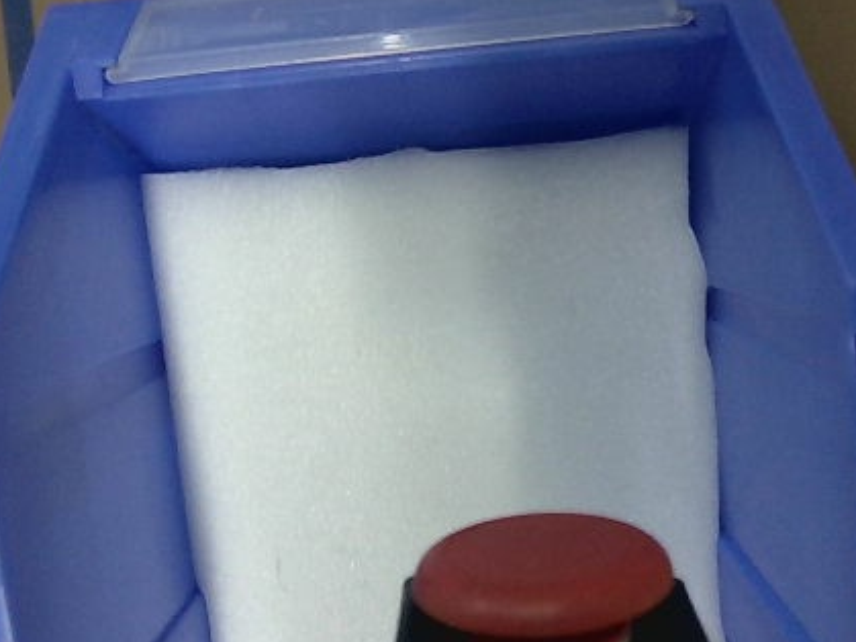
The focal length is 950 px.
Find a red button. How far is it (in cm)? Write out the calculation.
Location: (544, 585)
Opposite edges: (413, 587), (671, 587)
Size in pixels = 671 - 413 = 258 px
Real size ≈ 3.8 cm
Distance from the camera = focal length · real size / size in pixels = 950 · 3.8 / 258 = 14.0 cm
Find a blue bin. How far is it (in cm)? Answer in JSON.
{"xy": [43, 389], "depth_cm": 22.2}
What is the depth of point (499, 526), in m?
0.157
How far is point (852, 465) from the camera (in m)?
0.199
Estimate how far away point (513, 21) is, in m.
0.256
